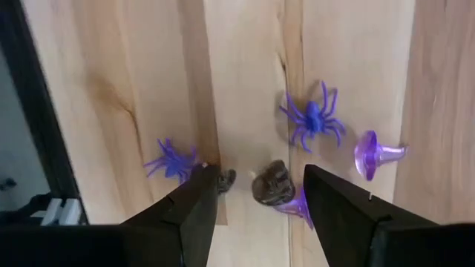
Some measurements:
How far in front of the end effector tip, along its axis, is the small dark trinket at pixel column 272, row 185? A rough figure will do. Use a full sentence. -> The gripper's remaining advance to be level with the small dark trinket at pixel column 272, row 185 is 12 millimetres.
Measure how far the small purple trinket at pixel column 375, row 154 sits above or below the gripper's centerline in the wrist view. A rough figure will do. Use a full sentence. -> For the arm to point straight at the small purple trinket at pixel column 375, row 154, its up/down shift in the gripper's own frame is 7 millimetres up.
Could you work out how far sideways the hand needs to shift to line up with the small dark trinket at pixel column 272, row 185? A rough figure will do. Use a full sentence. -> Laterally, the small dark trinket at pixel column 272, row 185 lies away from the gripper tips by 5 millimetres right.
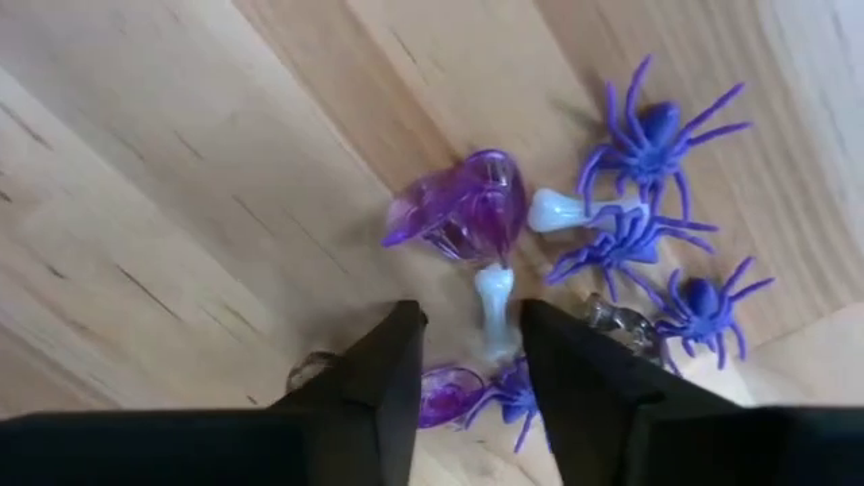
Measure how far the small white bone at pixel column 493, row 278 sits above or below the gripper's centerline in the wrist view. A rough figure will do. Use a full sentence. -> For the arm to point straight at the small white bone at pixel column 493, row 278, its up/down shift in the gripper's own frame is 13 millimetres up.
